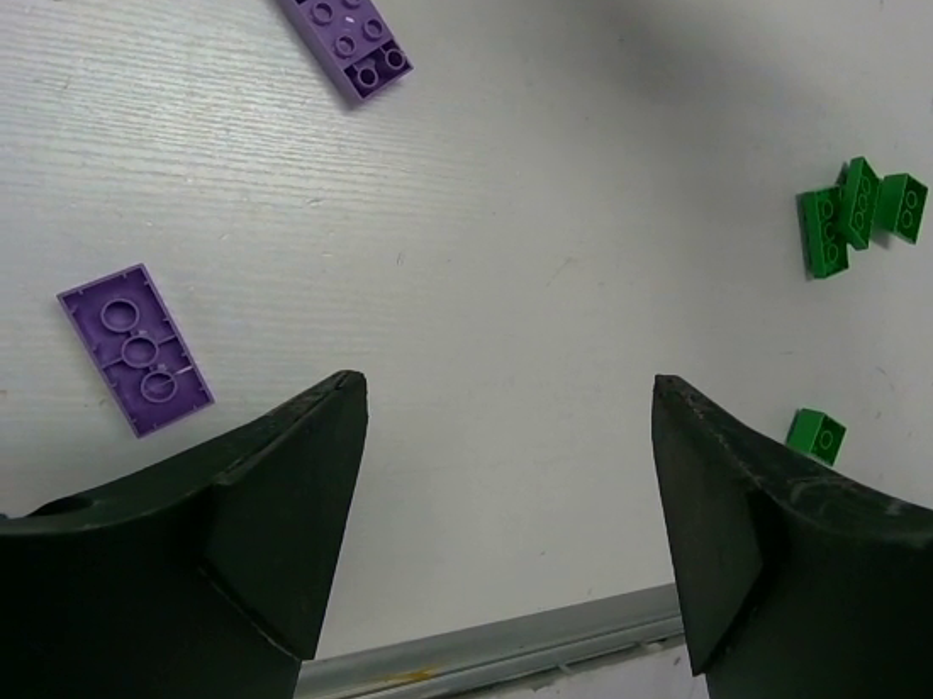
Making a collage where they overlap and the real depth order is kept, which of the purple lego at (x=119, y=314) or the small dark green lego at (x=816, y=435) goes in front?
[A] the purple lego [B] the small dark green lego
A
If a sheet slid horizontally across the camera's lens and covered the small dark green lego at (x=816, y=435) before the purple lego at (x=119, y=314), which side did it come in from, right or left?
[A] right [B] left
A
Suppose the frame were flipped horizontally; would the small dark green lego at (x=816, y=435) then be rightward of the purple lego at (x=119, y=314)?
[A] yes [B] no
B
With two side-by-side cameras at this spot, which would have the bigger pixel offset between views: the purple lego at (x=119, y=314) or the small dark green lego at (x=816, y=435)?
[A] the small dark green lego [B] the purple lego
B
